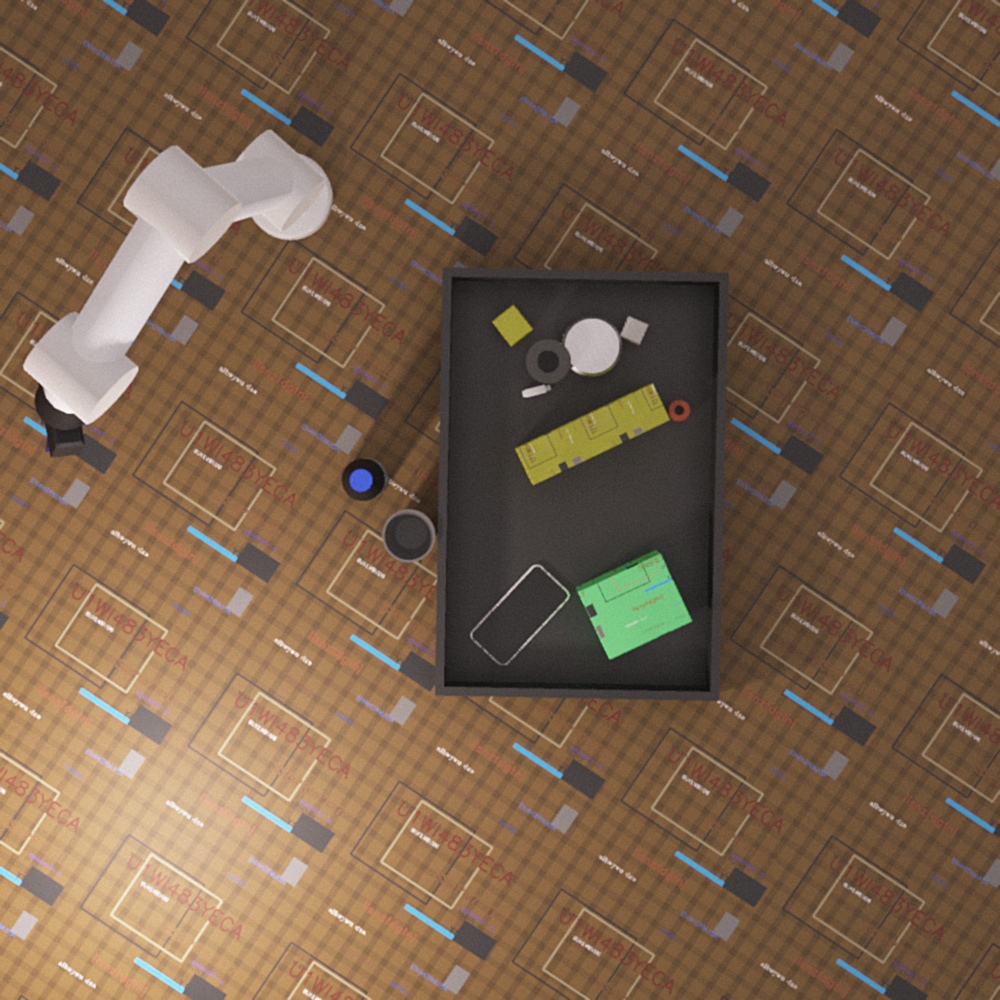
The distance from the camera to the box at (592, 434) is 2.76 meters.
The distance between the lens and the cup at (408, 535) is 2.93 meters.
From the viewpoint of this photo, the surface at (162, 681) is 2.94 meters away.
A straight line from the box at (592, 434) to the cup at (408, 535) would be 0.34 meters long.
